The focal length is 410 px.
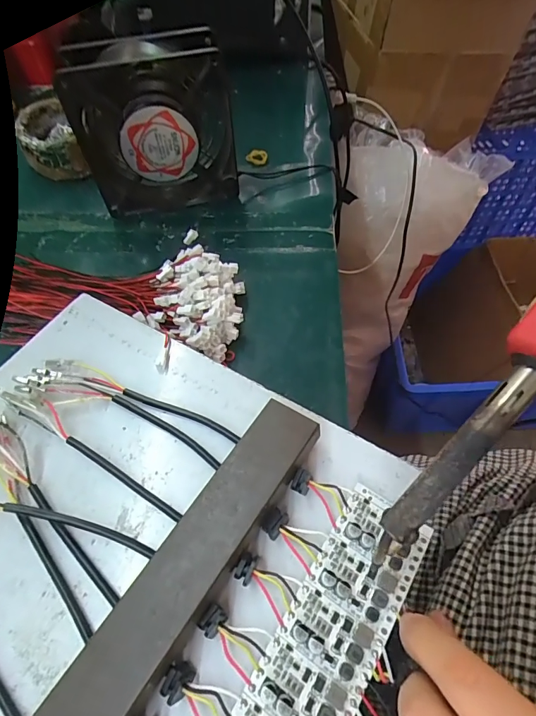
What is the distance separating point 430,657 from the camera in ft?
0.461

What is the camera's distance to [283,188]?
0.383 m

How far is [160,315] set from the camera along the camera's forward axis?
28.9 cm

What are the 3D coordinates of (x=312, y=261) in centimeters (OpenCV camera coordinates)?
(3.6, -7.9, 33.2)

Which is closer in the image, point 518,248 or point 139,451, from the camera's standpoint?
point 139,451

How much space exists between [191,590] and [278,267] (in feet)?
0.785

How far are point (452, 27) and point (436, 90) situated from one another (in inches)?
4.52

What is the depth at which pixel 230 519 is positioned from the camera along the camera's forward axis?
182mm

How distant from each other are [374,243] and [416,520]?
0.591 metres

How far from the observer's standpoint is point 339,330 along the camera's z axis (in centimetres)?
30.4

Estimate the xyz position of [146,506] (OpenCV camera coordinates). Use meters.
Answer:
(-0.062, 0.076, 0.207)

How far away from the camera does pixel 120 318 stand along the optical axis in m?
0.270

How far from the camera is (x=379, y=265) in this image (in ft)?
2.331

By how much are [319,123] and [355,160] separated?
0.653ft

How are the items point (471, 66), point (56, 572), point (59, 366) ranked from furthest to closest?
point (471, 66)
point (59, 366)
point (56, 572)

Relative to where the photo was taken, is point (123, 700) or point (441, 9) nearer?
point (123, 700)

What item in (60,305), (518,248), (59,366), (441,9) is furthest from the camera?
(518,248)

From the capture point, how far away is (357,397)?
0.864 m

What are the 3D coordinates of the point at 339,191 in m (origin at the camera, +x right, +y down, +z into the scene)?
(0.075, -0.176, 0.427)

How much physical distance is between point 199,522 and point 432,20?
873 millimetres

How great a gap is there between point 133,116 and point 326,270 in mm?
185

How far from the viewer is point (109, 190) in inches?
13.79

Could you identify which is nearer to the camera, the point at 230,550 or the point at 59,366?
the point at 230,550
